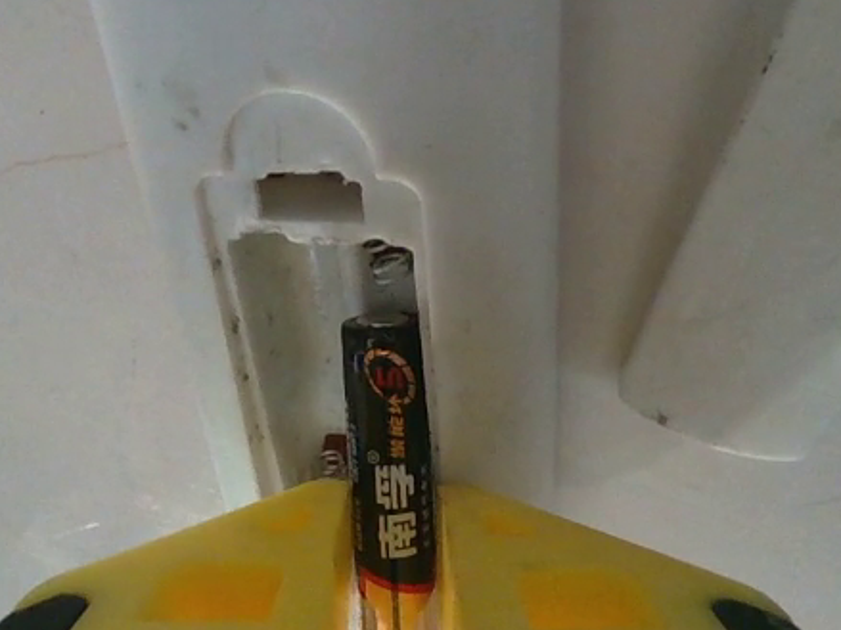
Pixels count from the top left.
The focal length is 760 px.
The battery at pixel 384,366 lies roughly 2 centimetres from the fingertips.
